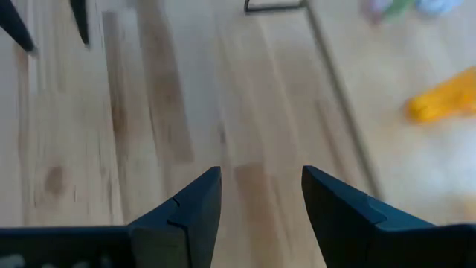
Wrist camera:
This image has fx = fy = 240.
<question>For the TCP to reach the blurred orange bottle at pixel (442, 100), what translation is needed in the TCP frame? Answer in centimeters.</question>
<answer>Right by 14.6 cm, up by 1.5 cm, forward by 8.8 cm</answer>
